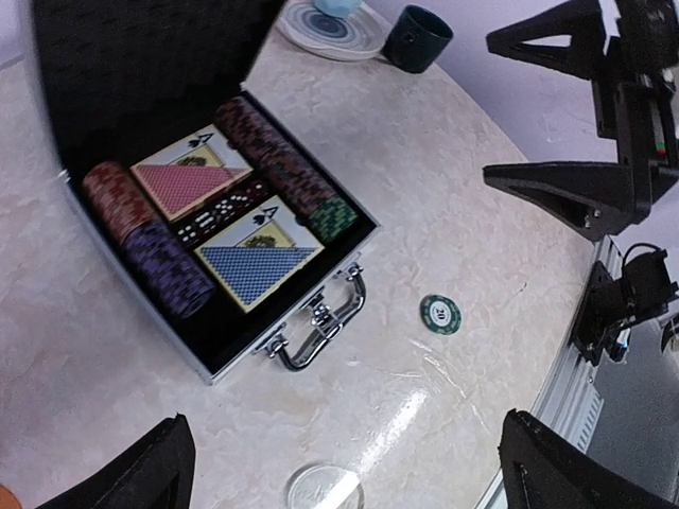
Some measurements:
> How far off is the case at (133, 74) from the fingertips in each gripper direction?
0.156 m to the left, 0.108 m up and 0.203 m forward.
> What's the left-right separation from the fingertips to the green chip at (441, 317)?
About 0.102 m to the right.
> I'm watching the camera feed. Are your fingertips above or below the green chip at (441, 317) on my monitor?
In the photo, the fingertips are below the green chip at (441, 317).
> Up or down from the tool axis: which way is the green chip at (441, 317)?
The gripper should go down.
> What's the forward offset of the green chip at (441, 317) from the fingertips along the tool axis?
Around 0.237 m forward.
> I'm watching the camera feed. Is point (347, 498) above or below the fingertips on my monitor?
In the picture, point (347, 498) is below the fingertips.
